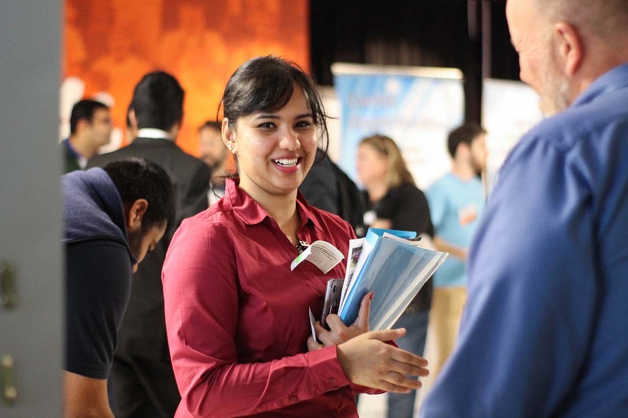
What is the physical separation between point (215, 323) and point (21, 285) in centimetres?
62

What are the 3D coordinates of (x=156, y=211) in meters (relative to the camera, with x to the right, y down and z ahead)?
(-0.45, 0.01, 2.07)

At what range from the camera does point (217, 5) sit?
686 centimetres

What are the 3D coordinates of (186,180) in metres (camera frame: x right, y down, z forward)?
(-0.55, -0.12, 3.14)

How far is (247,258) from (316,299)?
18cm

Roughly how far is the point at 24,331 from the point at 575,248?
26.7 inches

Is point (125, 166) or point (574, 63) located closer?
point (574, 63)

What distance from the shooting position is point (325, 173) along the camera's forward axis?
3.28 meters

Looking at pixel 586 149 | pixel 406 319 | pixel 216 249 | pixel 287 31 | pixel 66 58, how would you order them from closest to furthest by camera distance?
pixel 586 149 → pixel 216 249 → pixel 406 319 → pixel 66 58 → pixel 287 31

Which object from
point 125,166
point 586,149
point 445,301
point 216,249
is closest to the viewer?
point 586,149

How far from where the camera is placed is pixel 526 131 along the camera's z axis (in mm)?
1004

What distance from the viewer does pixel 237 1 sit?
6953 mm

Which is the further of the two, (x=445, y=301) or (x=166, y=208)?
(x=445, y=301)

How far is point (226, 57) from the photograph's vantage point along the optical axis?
687 cm

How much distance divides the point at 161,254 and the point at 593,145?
2253 millimetres

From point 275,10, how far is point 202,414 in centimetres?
619

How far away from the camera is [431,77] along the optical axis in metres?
8.23

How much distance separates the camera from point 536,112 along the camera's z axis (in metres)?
8.98

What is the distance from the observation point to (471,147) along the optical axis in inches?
213

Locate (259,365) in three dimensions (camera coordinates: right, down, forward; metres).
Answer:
(-0.11, 0.32, 1.46)

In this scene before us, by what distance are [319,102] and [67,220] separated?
68 centimetres

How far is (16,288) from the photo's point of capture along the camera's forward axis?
2.86ft
